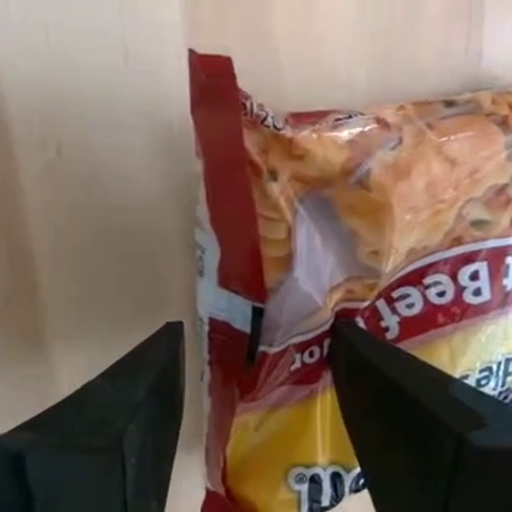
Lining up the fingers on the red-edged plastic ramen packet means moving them 0.028 m to the right and 0.031 m up.
